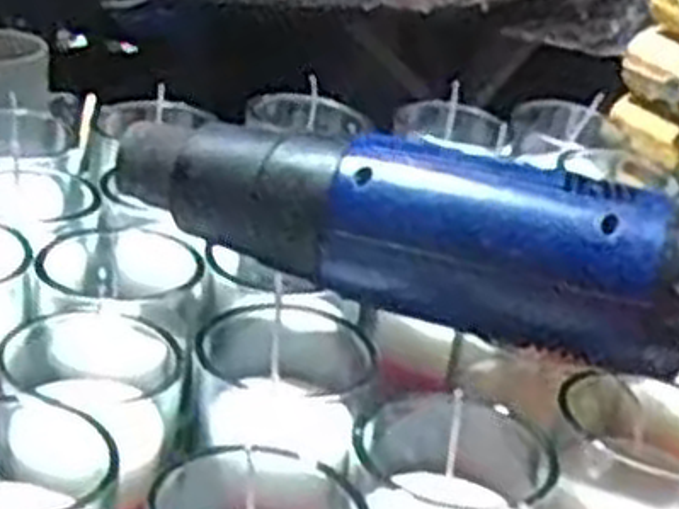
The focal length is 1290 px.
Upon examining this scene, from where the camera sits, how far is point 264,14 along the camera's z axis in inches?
63.30

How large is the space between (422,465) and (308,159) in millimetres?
129

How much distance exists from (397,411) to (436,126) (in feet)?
1.062

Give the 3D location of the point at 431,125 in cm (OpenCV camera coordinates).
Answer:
(5.5, -7.7, 77.5)

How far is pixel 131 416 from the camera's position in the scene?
516mm

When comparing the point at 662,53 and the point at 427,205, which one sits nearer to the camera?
the point at 427,205

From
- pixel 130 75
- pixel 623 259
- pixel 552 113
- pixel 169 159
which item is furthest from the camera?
pixel 130 75

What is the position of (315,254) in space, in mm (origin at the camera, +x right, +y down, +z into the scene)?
(-10, 0, 528)

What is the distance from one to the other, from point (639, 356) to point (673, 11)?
0.409 meters

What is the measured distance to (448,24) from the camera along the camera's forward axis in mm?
1808

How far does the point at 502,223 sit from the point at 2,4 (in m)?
1.148

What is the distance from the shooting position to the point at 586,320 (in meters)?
0.498

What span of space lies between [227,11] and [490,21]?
0.422 metres

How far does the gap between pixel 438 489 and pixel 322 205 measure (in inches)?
4.71

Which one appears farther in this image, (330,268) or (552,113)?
(552,113)

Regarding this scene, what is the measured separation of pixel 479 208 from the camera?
1.653 feet

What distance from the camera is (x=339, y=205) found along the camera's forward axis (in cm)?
51.4

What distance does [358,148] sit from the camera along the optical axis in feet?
1.720

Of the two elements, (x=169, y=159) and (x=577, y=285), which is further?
(x=169, y=159)

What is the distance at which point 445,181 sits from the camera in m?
0.510

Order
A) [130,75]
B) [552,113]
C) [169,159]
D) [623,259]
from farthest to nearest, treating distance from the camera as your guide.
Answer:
[130,75] > [552,113] > [169,159] > [623,259]

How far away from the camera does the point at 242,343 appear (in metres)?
0.543

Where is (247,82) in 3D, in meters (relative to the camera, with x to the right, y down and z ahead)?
(-0.146, -0.273, 2.042)
